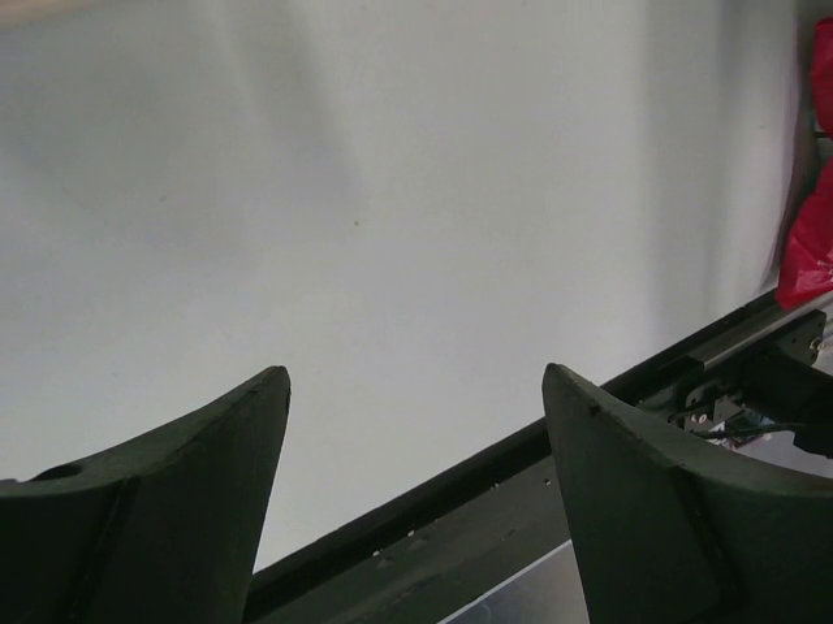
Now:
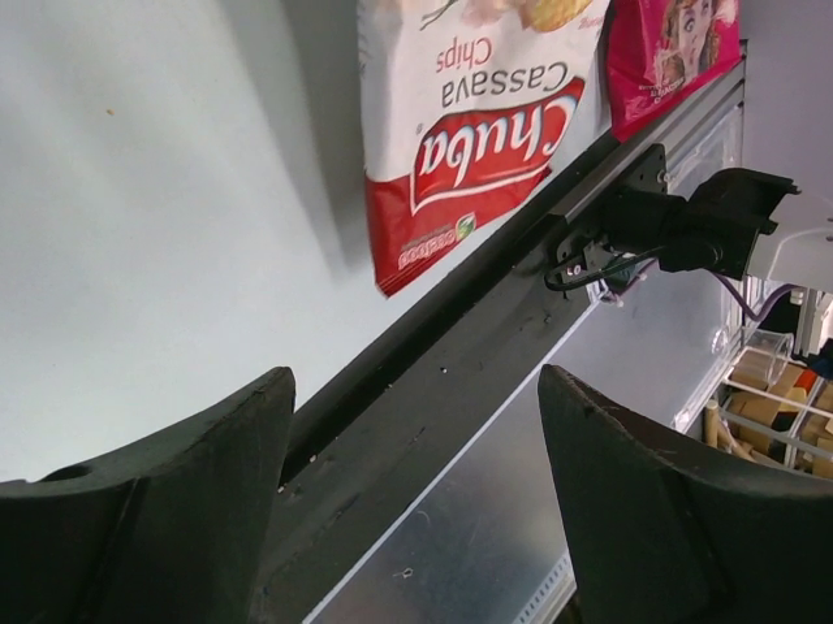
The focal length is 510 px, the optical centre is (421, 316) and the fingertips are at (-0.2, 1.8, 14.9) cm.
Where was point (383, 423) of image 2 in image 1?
[480, 517]
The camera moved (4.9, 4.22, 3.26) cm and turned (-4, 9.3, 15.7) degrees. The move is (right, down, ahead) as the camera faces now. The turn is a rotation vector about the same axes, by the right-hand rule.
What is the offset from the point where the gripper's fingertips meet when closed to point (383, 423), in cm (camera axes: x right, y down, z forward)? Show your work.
Same point in image 1: (480, 517)
Lens distortion: small
Without the rotation = (480, 517) rotated by (4, -9.3, -15.7) degrees = (443, 464)
Parallax in x = 443 − 383 = 60 px
Pixels from centre = 443 − 421 = 22 px
Depth = (focal length × move right − pixels from centre × move ahead) ÷ parallax = (510 × 4.9 − 22 × 3.26) ÷ 60 = (2499 − 71.72) ÷ 60 = 2427.28 ÷ 60 = 40.5 cm
Right of the camera = (x − centre x) × depth ÷ focal length = (383 − 421) × 40.5 ÷ 510 = -3.0 cm
Down from the camera = (y − centre y) × depth ÷ focal length = (423 − 316) × 40.5 ÷ 510 = 8.5 cm
From the fingertips = (right, down, depth) − fingertips = (-3.0, 8.5, 40.5) − (-0.2, 1.8, 14.9) = (-2.8, 6.7, 25.6) cm
Between the fingers? no
